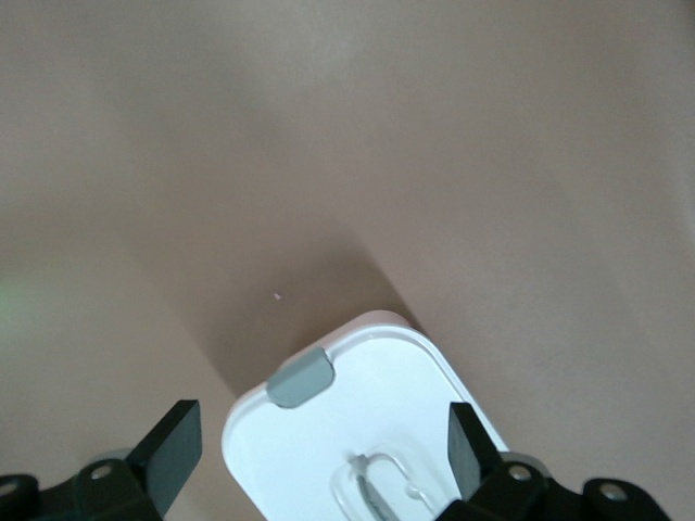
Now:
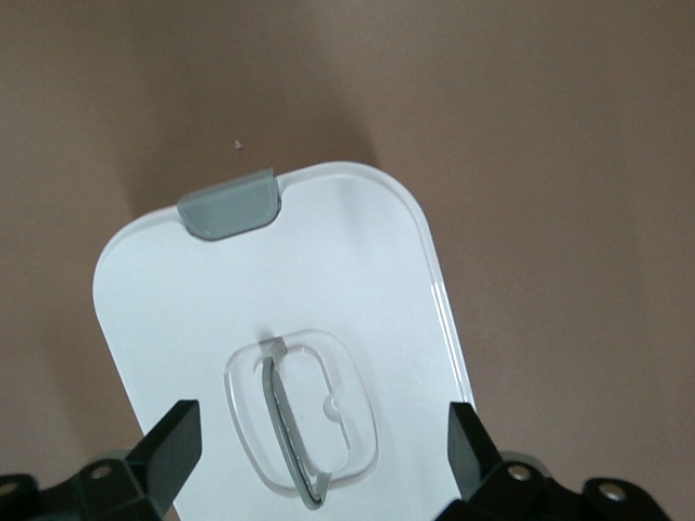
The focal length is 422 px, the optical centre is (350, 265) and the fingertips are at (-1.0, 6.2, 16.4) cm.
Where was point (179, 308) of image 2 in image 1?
[287, 456]
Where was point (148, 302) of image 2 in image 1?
[265, 458]
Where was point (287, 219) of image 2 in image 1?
[341, 379]
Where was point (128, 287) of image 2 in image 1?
[249, 453]
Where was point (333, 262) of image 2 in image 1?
[382, 396]
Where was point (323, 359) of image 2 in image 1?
[395, 459]
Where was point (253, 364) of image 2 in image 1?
[348, 475]
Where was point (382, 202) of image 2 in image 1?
[403, 350]
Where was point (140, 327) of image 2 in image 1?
[265, 476]
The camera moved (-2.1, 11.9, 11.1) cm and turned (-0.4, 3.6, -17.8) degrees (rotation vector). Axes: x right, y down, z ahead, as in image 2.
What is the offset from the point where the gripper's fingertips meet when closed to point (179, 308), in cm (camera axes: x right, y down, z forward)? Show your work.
In image 1: (287, 456)
Lens distortion: small
Corrected for the turn = (287, 456) rotated by (0.4, -3.6, 17.8) degrees = (204, 423)
Disparity in y = 423 - 308 = 115 px
Pixels from centre = 423 - 265 = 158 px
Depth = (focal length · move down - pixels from centre · move ahead) / disparity = (422 · 11.9 - 158 · 11.1) / 115 = (5021.8 - 1753.8) / 115 = 3268 / 115 = 28.4 cm
Right of the camera = (x - centre x) · depth / focal length = (179 - 350) · 28.4 / 422 = -11.5 cm
Down from the camera = (y - centre y) · depth / focal length = (308 - 265) · 28.4 / 422 = 2.9 cm
From the fingertips = (right, down, depth) - fingertips = (-11.5, 2.9, 28.4) - (-1.0, 6.2, 16.4) = (-10.5, -3.3, 12.0) cm
Is that point where the fingertips would close? no
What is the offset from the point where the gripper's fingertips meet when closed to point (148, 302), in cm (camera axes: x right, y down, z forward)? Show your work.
In image 1: (265, 458)
Lens distortion: small
Corrected for the turn = (265, 458) rotated by (0.4, -3.6, 17.8) degrees = (182, 418)
Disparity in y = 418 - 302 = 116 px
Pixels from centre = 418 - 265 = 153 px
Depth = (focal length · move down - pixels from centre · move ahead) / disparity = (422 · 11.9 - 153 · 11.1) / 116 = (5021.8 - 1698.3) / 116 = 3323.5 / 116 = 28.7 cm
Right of the camera = (x - centre x) · depth / focal length = (148 - 350) · 28.7 / 422 = -13.7 cm
Down from the camera = (y - centre y) · depth / focal length = (302 - 265) · 28.7 / 422 = 2.5 cm
From the fingertips = (right, down, depth) - fingertips = (-13.7, 2.5, 28.7) - (-1.0, 6.2, 16.4) = (-12.7, -3.7, 12.3) cm
Is that point where the fingertips would close? no
